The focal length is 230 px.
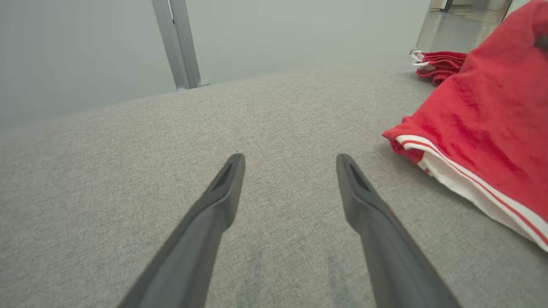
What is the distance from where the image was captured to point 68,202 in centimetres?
17.4

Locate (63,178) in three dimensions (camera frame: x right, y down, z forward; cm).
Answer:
(-17.9, 2.1, 19.3)

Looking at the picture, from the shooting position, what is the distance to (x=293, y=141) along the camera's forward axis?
0.230 metres

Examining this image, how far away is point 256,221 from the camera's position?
0.162 m

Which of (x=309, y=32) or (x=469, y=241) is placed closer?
(x=469, y=241)

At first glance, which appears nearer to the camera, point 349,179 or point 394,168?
point 349,179

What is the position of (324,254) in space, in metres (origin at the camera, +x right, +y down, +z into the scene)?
(0.033, 0.065, 0.146)

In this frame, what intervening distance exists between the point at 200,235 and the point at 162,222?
11.0cm

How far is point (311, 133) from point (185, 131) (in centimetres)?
13.5

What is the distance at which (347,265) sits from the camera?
0.466ft

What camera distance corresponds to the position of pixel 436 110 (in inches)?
7.93

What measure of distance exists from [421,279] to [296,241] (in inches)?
4.08

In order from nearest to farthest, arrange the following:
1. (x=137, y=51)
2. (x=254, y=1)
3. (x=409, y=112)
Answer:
(x=409, y=112), (x=137, y=51), (x=254, y=1)

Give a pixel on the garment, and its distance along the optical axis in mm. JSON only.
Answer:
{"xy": [498, 127], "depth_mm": 183}

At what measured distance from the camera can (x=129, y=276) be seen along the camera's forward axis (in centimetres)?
13.5

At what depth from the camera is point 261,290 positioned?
0.429 ft

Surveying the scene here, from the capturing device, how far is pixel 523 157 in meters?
0.168

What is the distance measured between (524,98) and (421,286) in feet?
0.789
